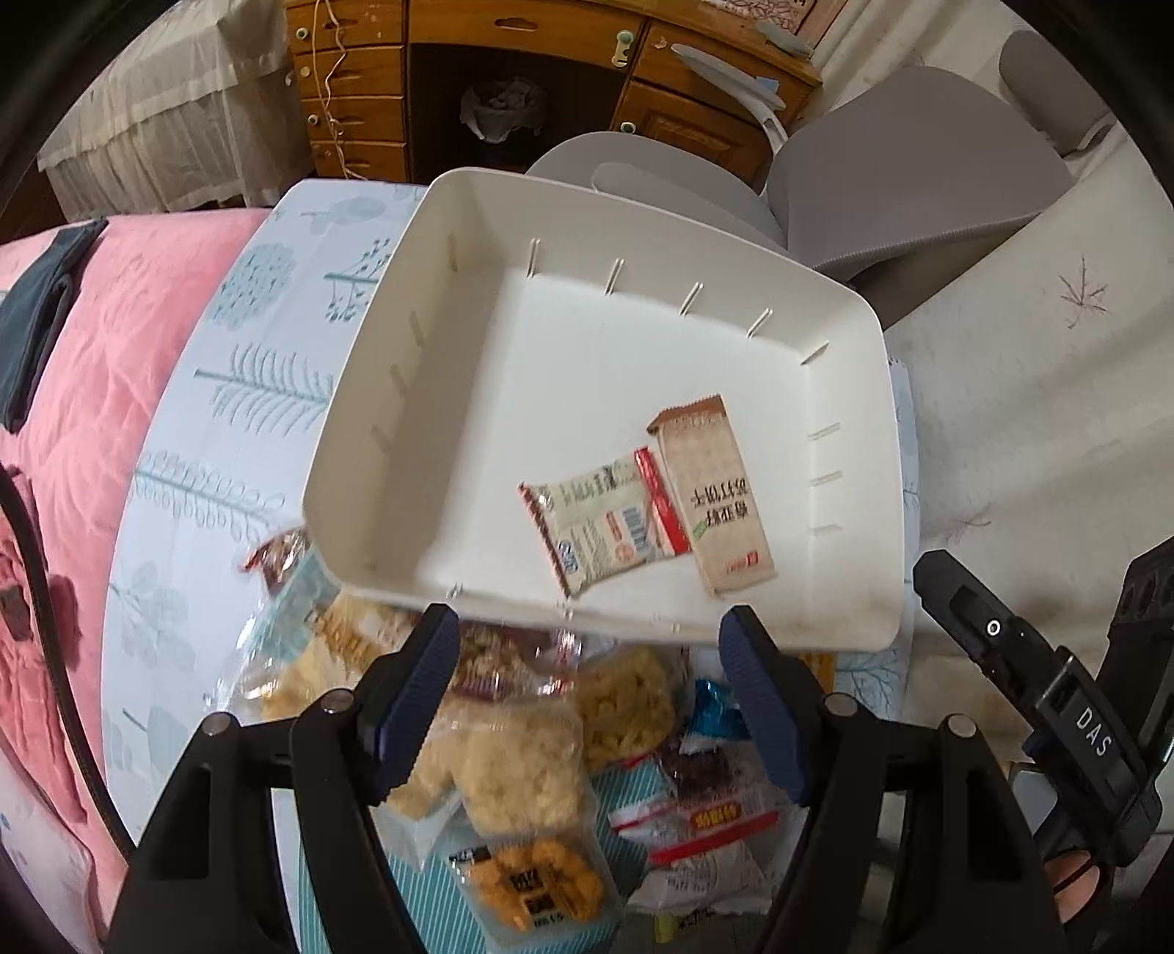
Which way must the white bin @ (382, 412) move to reach the silver packet @ (599, 529), left or right?
Right.
The tree-print cloth @ (243, 382) is fixed in place; which horizontal direction should the tan packet @ (720, 500) be shifted to reach it?
Left.
The silver packet @ (599, 529) stays where it is. Does the tree-print cloth @ (243, 382) need to move up or down in the image to get there?
Down.
